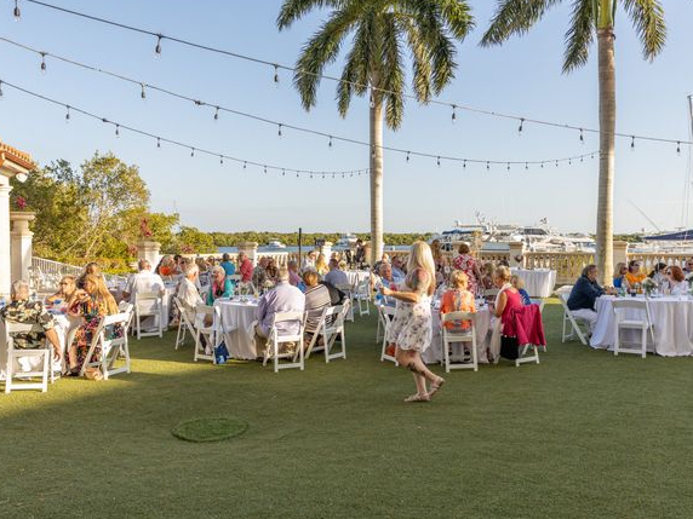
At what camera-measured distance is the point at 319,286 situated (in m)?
8.25

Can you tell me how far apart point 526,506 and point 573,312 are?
6.68 meters

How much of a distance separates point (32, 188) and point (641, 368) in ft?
72.0

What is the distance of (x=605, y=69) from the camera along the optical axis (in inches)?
550

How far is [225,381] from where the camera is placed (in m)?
7.04

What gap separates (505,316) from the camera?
773 cm

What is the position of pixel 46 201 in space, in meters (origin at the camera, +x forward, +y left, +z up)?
(22.43, 11.04, 2.14)

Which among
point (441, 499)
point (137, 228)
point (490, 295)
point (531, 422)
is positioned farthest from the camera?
point (137, 228)

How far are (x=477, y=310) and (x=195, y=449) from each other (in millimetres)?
4410

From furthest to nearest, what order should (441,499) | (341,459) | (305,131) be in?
(305,131) → (341,459) → (441,499)

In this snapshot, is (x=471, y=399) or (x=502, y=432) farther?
(x=471, y=399)

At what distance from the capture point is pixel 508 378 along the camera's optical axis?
7087 millimetres

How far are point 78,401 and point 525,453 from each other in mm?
4281

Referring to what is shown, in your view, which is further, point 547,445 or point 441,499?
point 547,445

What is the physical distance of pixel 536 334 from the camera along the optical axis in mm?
7875

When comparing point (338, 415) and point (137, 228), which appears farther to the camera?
point (137, 228)

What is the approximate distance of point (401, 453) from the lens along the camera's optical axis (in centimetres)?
448

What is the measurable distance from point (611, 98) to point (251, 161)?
9.54 metres

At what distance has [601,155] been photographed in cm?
1406

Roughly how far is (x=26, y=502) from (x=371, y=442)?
93.7 inches

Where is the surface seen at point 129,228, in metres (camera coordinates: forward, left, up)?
(23.89, 8.51, 1.23)

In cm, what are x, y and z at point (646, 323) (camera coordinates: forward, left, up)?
(835, -403, -86)

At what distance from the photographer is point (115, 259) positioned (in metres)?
22.9
